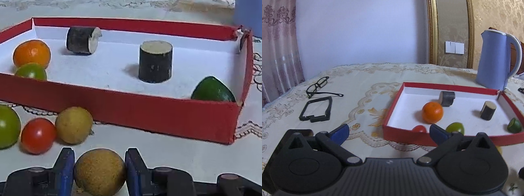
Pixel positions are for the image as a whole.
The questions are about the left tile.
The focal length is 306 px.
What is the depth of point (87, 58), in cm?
38.1
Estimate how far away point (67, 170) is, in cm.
11.4
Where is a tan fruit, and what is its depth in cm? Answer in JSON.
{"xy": [74, 125], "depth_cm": 22.1}
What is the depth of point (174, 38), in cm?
38.4
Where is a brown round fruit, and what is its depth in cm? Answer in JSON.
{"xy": [99, 173], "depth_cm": 12.7}
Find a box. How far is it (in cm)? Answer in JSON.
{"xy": [123, 109], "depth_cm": 23.4}
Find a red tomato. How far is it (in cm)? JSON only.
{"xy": [38, 135], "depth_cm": 21.4}
